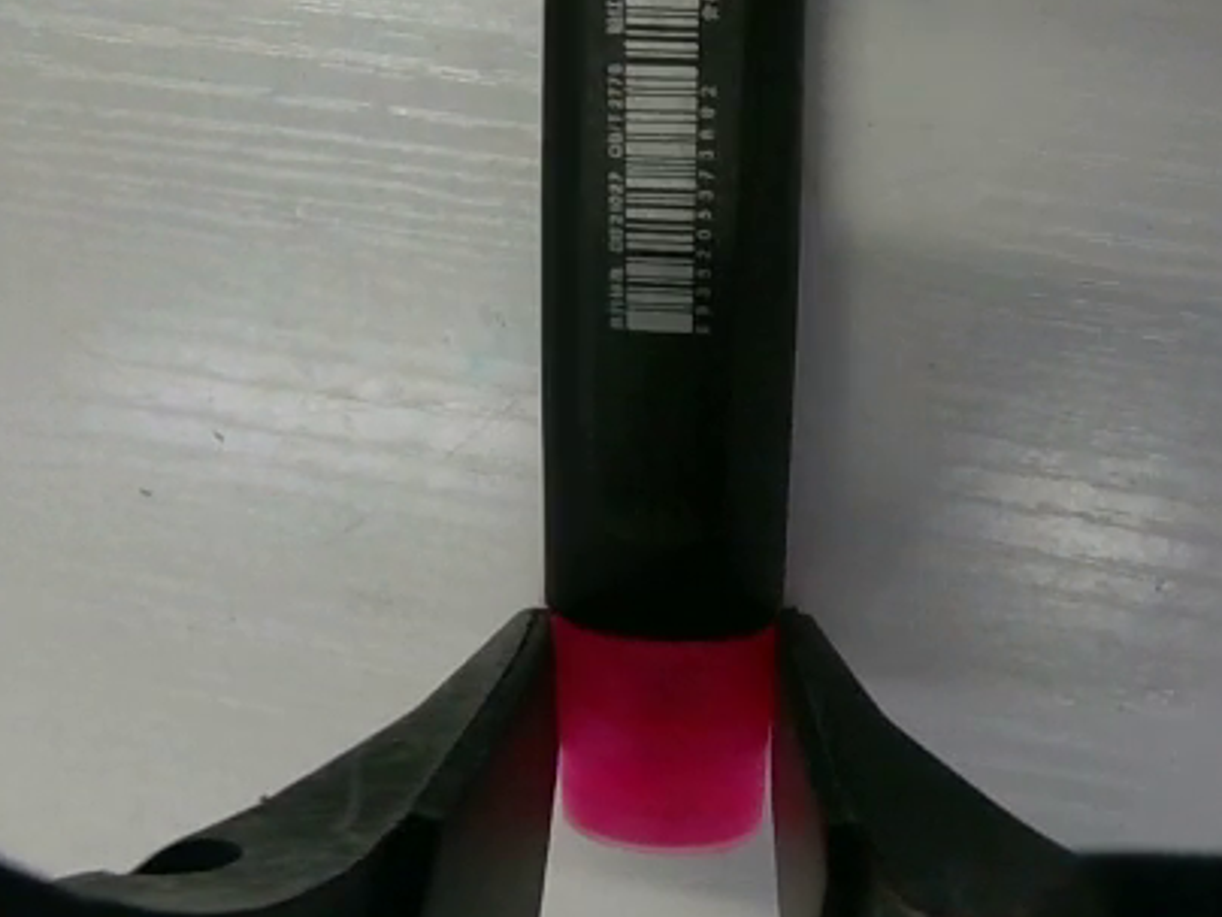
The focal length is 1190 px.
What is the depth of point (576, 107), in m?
0.113
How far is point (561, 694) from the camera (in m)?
0.141
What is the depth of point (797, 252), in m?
0.123
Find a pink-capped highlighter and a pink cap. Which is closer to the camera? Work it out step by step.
Pink-capped highlighter: pixel (673, 28), depth ≈ 11.0 cm
Pink cap: pixel (660, 721), depth ≈ 13.7 cm
Depths: 11.0 < 13.7
Closer to the camera: pink-capped highlighter
